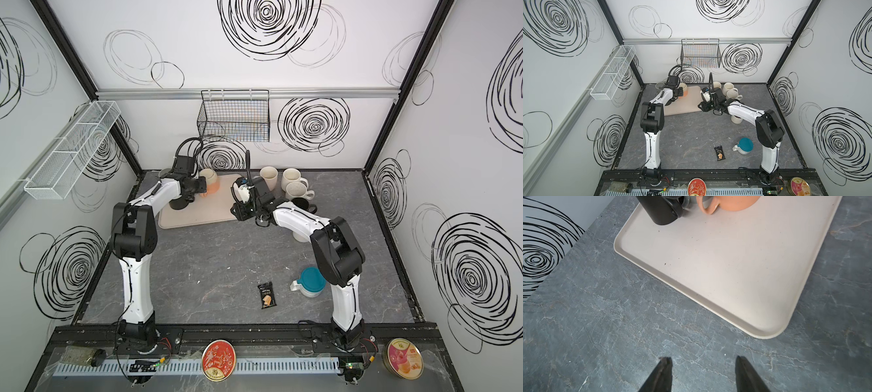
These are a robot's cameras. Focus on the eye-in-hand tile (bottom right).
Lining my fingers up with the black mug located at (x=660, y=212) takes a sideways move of 81 millimetres left.
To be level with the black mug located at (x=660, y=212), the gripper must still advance 263 millimetres.
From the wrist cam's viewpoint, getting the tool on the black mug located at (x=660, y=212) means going up.
